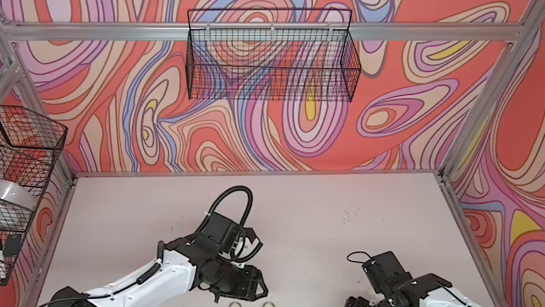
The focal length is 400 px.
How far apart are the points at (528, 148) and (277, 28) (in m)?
0.644
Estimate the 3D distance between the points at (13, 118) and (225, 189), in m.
0.593
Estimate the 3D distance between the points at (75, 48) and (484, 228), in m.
1.181
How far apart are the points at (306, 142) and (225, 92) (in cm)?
29.5
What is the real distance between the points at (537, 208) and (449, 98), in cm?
37.6
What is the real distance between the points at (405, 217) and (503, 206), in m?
0.236
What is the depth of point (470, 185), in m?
1.174
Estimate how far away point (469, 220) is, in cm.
118.4
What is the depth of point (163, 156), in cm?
122.8
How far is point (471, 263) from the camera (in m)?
1.042
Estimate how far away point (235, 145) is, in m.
1.208
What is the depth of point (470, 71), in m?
1.034
